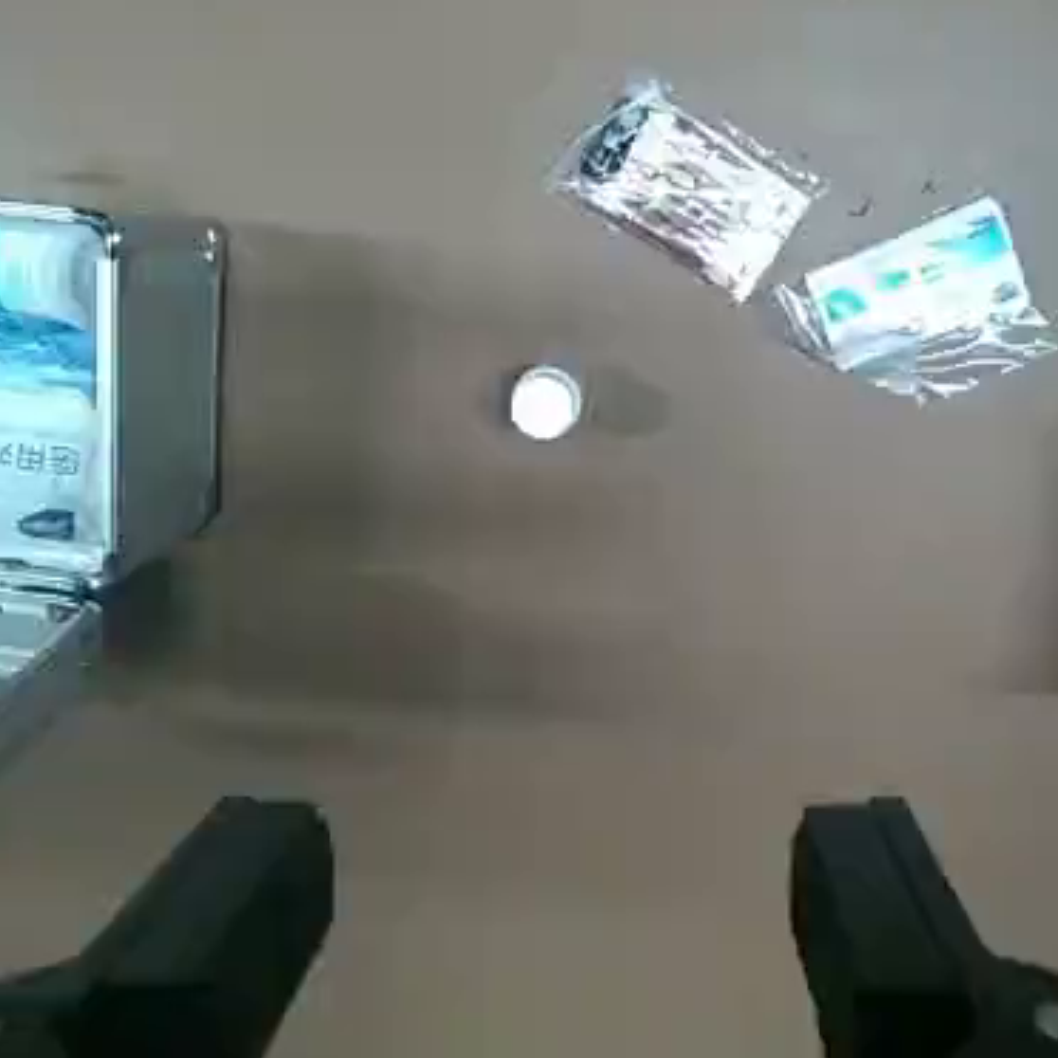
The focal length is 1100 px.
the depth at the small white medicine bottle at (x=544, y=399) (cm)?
50.8 cm
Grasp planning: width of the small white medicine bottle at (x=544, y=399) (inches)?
1.3 in
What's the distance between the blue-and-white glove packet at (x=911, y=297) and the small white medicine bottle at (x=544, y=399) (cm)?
19.2 cm
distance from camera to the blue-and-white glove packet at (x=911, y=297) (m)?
0.550 m
